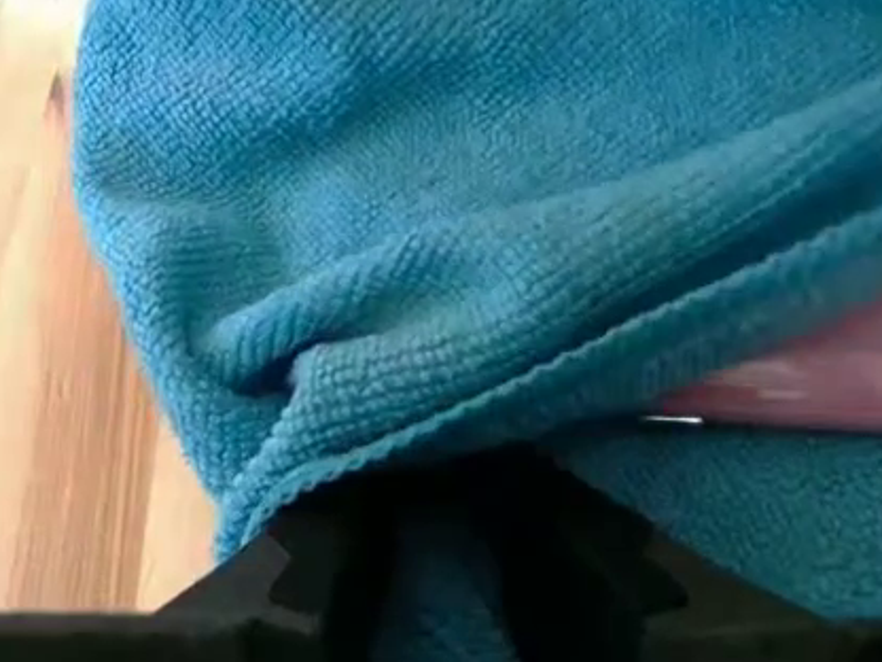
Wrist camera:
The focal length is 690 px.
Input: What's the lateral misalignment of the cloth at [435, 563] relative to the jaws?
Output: Left by 1 millimetre
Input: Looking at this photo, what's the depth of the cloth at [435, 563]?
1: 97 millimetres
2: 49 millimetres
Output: 1
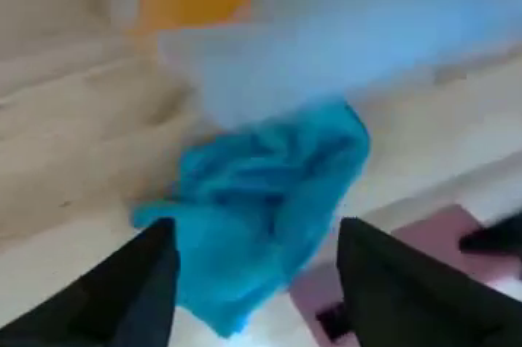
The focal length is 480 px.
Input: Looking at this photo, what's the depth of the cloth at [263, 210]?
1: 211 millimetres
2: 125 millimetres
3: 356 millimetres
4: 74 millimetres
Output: 3
